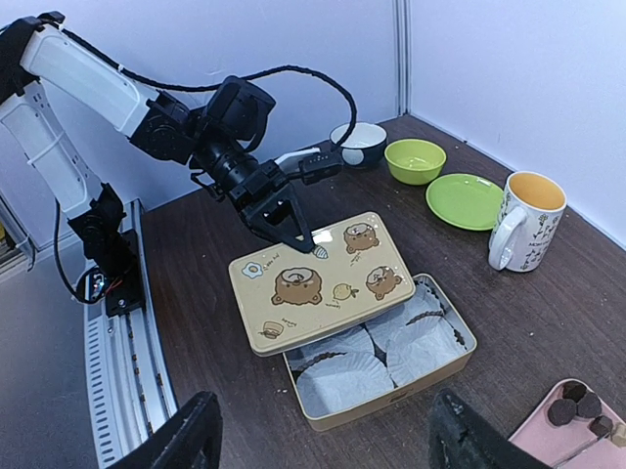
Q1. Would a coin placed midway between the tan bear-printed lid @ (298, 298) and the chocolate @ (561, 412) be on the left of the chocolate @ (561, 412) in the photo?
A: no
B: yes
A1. B

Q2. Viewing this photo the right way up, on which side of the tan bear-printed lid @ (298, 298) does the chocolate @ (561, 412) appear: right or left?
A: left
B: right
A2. B

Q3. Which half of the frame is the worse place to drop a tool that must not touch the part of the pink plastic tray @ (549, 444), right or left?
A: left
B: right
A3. B

